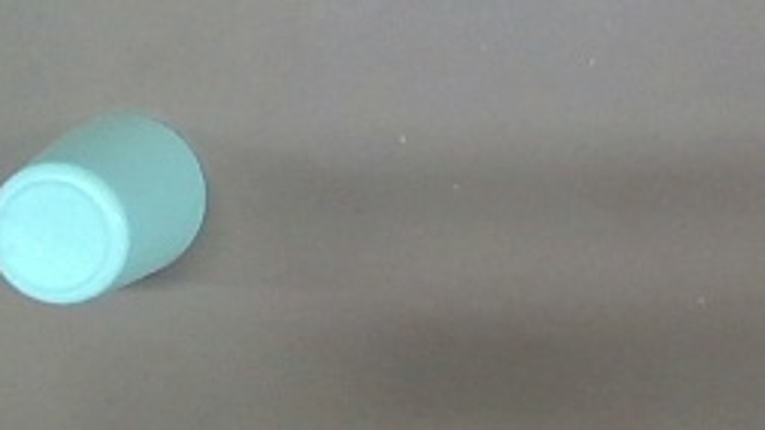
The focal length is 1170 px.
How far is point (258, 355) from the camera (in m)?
0.543
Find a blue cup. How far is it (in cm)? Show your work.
Pixel: (110, 201)
Endpoints: (60, 140), (131, 284)
Span in pixels = sqrt((131 - 60)^2 + (284 - 140)^2) = 161 px
Physical span ≈ 6.3 cm
Depth = focal length * physical span / span in pixels = 1170 * 6.3 / 161 = 45.8 cm
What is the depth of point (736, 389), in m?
0.542
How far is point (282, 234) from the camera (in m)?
0.534
